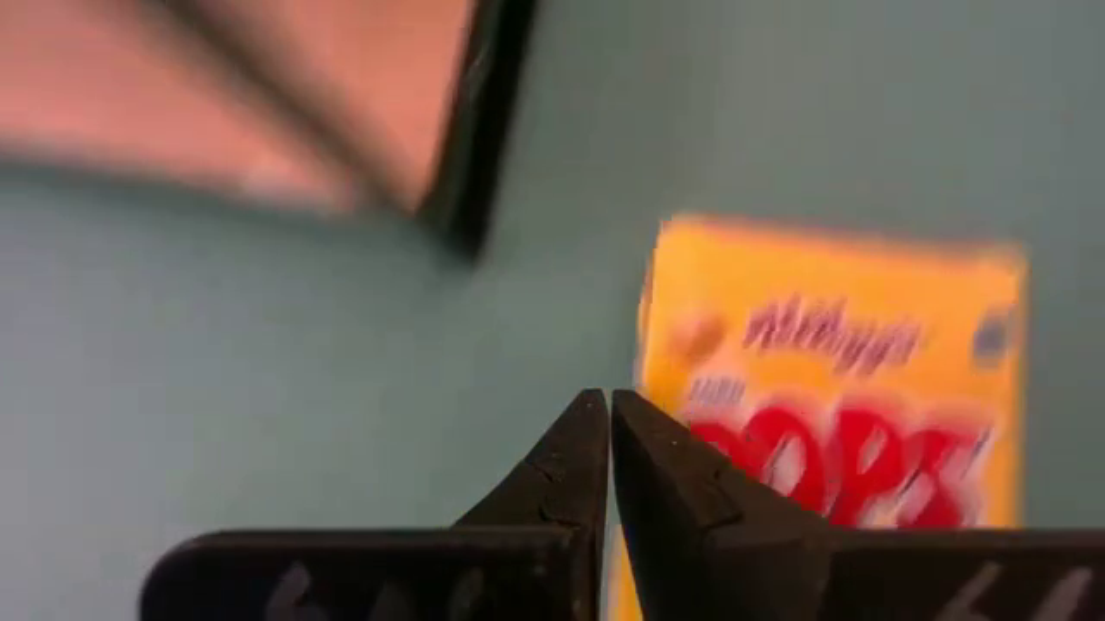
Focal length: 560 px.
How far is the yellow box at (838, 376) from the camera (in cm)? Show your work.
Physical size ≈ 7.0 cm
Endpoints: (639, 358), (1019, 394)
Size in the image = √((1019 − 639)² + (394 − 358)²) = 382 px
Depth = focal length × physical size ÷ size in the image = 560 × 7.0 ÷ 382 = 10.3 cm
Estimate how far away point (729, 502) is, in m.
0.063
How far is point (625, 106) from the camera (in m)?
0.159
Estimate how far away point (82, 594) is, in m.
0.147
